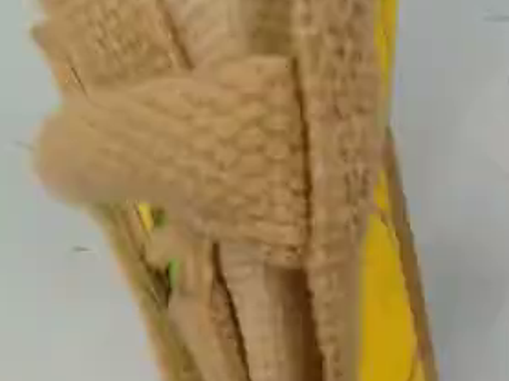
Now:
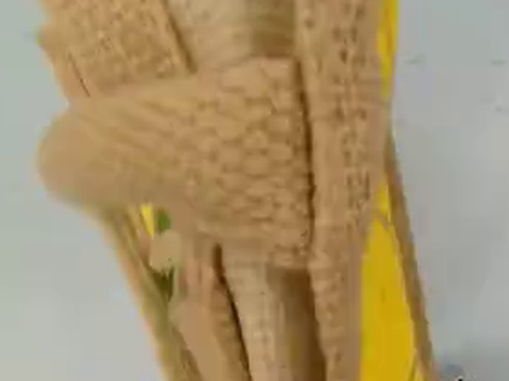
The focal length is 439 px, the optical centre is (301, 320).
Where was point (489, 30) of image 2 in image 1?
out of view
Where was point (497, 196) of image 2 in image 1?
out of view
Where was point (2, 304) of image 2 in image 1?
out of view
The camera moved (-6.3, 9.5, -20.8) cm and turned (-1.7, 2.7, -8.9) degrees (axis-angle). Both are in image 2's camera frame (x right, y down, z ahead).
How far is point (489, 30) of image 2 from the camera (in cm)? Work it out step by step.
In image 1: out of view, so can't triangulate
Estimated depth ≈ 75.6 cm
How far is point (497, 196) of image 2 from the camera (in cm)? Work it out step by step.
In image 1: out of view, so can't triangulate
Estimated depth ≈ 82.1 cm
